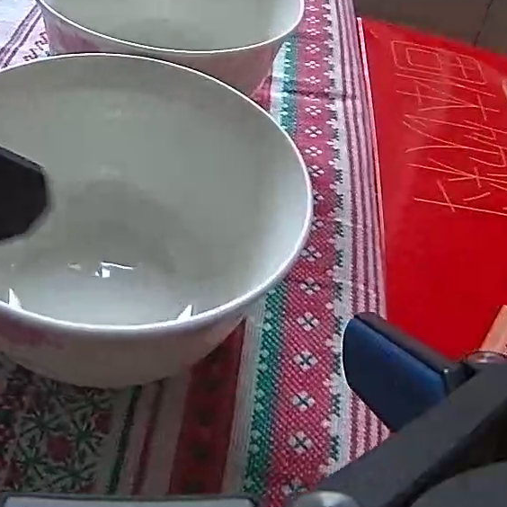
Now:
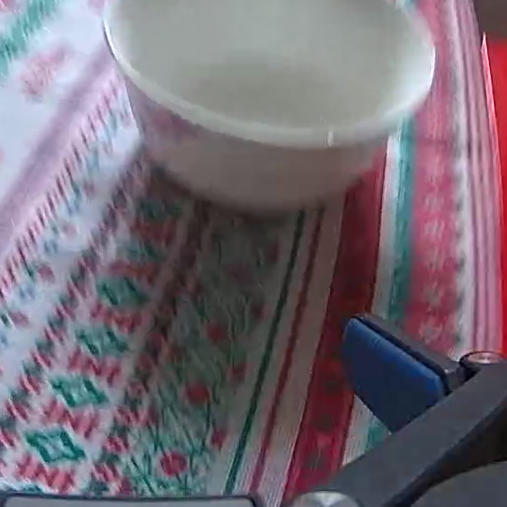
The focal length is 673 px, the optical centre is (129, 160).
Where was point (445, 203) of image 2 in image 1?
[322, 133]
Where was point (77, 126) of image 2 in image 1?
hidden
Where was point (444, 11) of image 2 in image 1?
out of view
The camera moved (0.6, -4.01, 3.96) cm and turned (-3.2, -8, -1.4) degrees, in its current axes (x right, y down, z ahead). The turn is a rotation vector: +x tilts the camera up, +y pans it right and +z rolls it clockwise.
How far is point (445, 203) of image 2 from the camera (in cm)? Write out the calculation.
In image 1: (322, 133)
Lens distortion: too large to triangulate
Depth by eye ≈ 22.6 cm
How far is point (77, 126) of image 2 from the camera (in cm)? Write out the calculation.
In image 1: hidden, so can't triangulate
Depth by eye ≈ 25.7 cm
